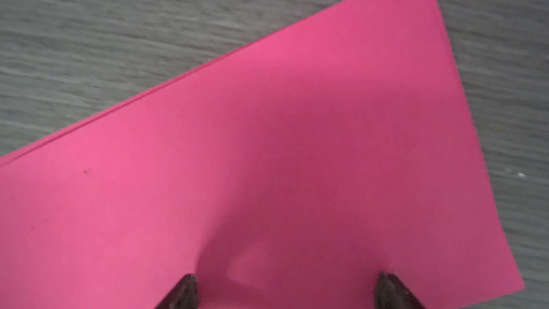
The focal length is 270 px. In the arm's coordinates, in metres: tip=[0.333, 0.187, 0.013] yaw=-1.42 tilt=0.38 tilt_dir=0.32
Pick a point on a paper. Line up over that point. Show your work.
Paper: at (291, 173)
Going straight down, the gripper lands at: (298, 287)
Offset right in the image ≈ -0.002 m
Offset up in the image ≈ 0.038 m
Image right, in the arm's axes = (cos(yaw), sin(yaw)) = (cos(-1.42), sin(-1.42)) = (0.150, -0.989)
Image up, in the arm's axes = (-sin(yaw), cos(yaw)) = (0.989, 0.150)
Move = offset right · image right + offset up · image up = -0.002 · (0.150, -0.989) + 0.038 · (0.989, 0.150) = (0.037, 0.008) m
New position = tip + move = (0.333, 0.187) + (0.037, 0.008) = (0.370, 0.195) m
Length of the move = √(0.037² + 0.008²) = 0.038 m
Lined up already (within 0.02 m)? 0.038 ≥ 0.02, so no
